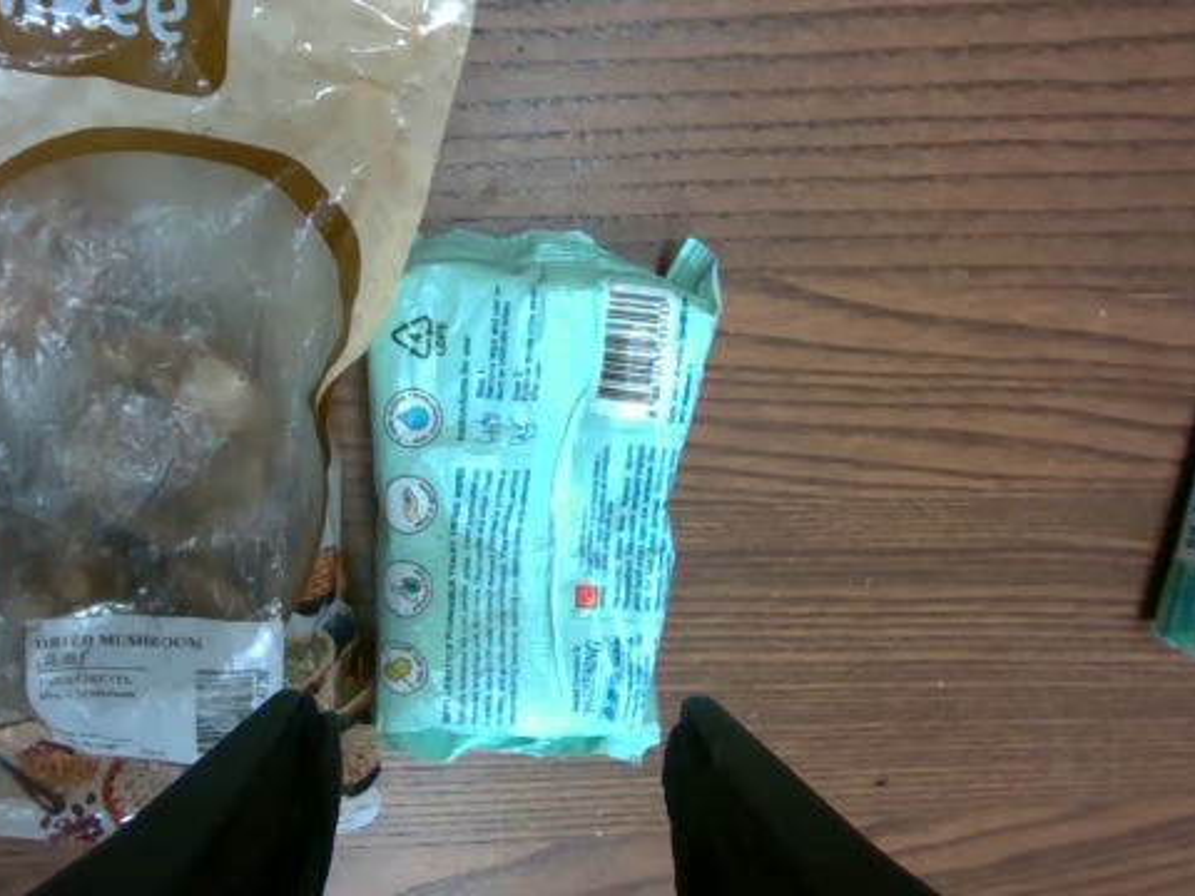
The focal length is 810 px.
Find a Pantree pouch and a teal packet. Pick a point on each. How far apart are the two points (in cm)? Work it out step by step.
Pantree pouch: pixel (60, 202), depth ≈ 14.3 cm
Teal packet: pixel (536, 357), depth ≈ 17.5 cm
Gap across the image ≈ 9.0 cm
Depth gap = 17.5 − 14.3 = 3.2 cm
Total distance = √(gap across the image² + depth gap²) = √(9.0² + 3.2²) = 9.6 cm
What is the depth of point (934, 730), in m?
0.247
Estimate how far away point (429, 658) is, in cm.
18.3
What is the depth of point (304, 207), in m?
0.156
